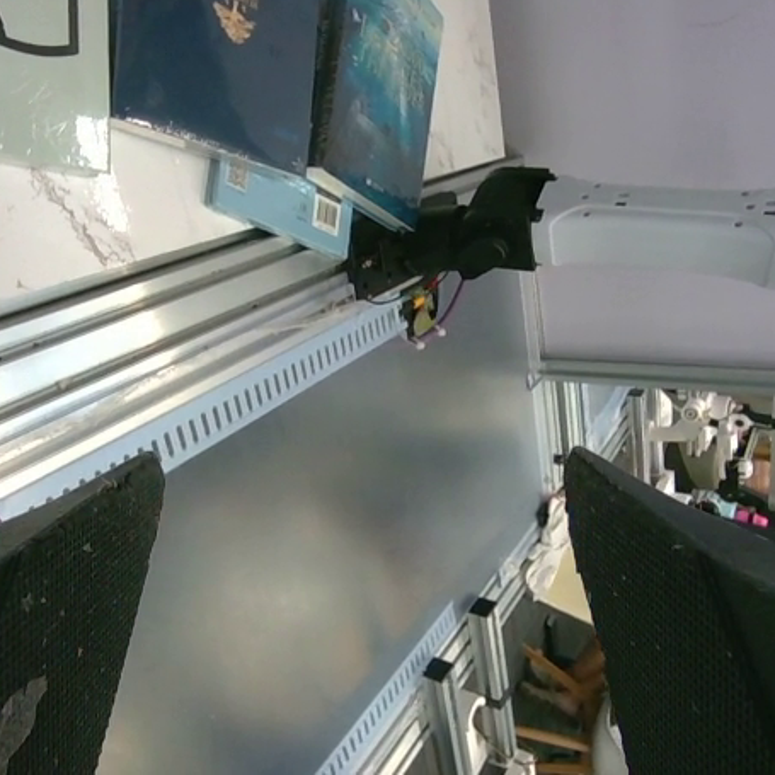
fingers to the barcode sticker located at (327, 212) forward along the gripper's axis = 0.374 metres.
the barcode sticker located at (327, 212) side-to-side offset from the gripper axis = 0.030 metres to the left.
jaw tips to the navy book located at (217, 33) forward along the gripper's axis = 0.362 metres.
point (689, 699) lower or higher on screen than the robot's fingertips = Lower.
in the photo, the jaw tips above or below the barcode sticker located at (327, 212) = Below.
